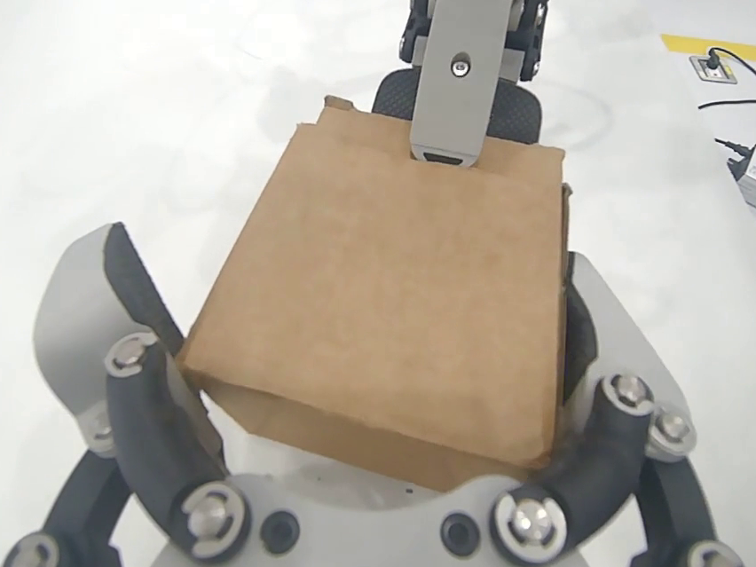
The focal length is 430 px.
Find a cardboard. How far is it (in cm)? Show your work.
Location: (381, 319)
Opposite edges: (228, 257), (562, 334)
Size in pixels = √((562 − 228)² + (334 − 257)²) = 343 px
Physical size ≈ 8.0 cm
Distance = focal length × physical size ÷ size in pixels = 430 × 8.0 ÷ 343 = 10.0 cm
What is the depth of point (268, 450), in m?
0.150
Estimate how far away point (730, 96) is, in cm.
121.9
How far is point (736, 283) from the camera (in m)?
0.200
